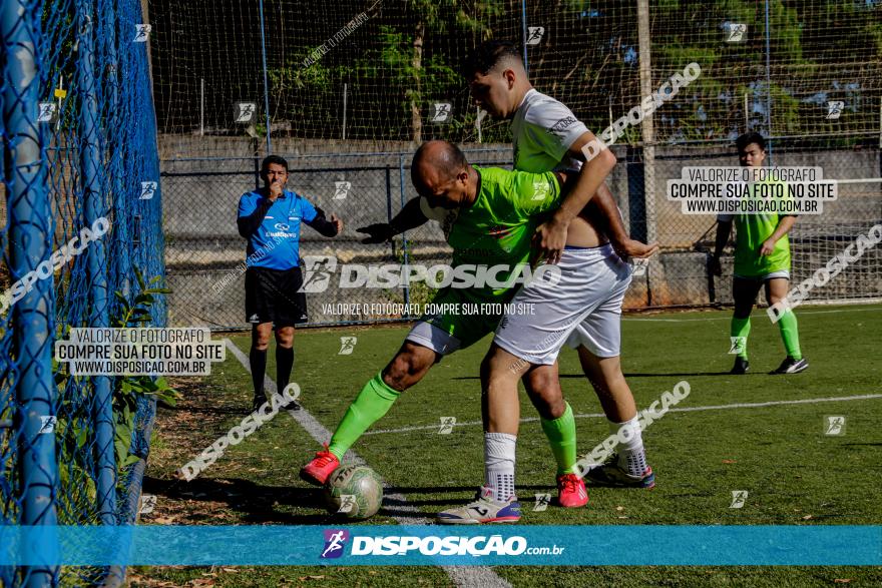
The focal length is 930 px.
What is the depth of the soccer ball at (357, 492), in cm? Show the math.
Opposite edges: (325, 492), (383, 492)
Physical span ≈ 26.9 cm
Span in pixels = 383 - 325 = 58 px
Depth = focal length × physical span / span in pixels = 930 × 26.9 / 58 = 431.3 cm
